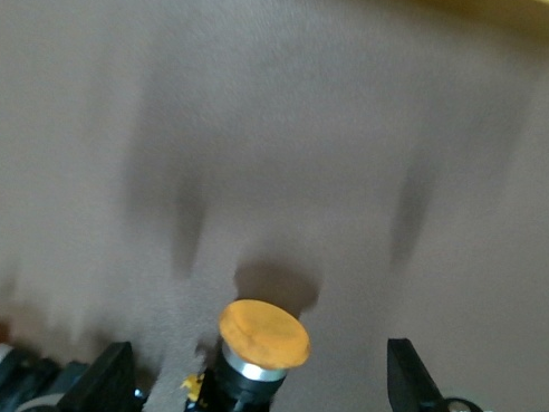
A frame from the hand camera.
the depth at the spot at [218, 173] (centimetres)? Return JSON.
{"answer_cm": 18.0}
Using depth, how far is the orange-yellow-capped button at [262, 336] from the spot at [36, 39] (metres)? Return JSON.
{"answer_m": 0.146}
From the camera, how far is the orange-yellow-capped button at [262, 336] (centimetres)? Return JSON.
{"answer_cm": 16.7}
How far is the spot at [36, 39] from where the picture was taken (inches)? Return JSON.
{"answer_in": 6.7}
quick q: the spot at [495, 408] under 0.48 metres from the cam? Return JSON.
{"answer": true}
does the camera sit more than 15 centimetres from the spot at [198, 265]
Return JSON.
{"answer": true}
